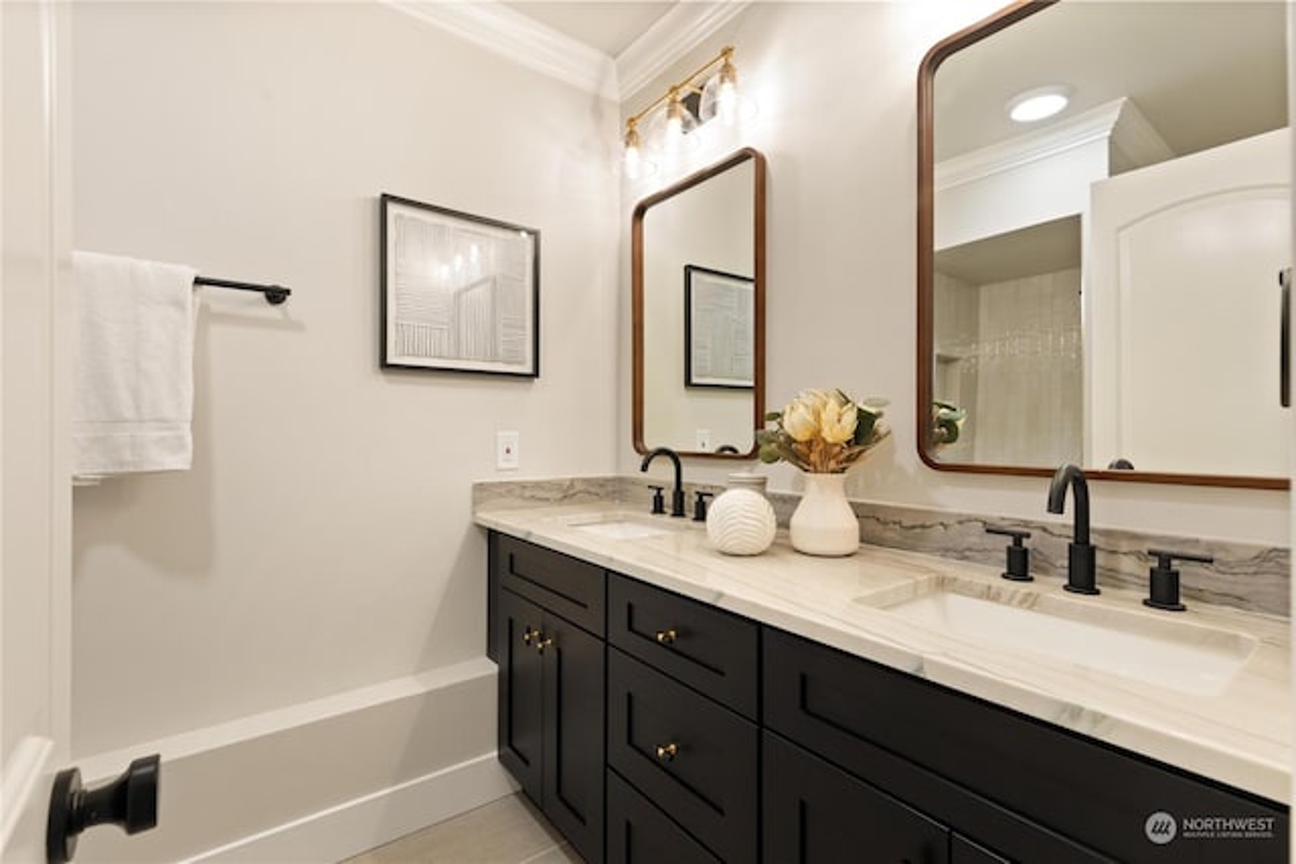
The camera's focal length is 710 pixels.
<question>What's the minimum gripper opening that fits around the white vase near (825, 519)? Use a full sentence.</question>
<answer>For the white vase near (825, 519), the width is 0.14 meters.</answer>
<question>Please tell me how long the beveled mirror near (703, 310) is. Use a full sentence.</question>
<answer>In the real world, the longest dimension of the beveled mirror near (703, 310) is about 0.81 meters.</answer>
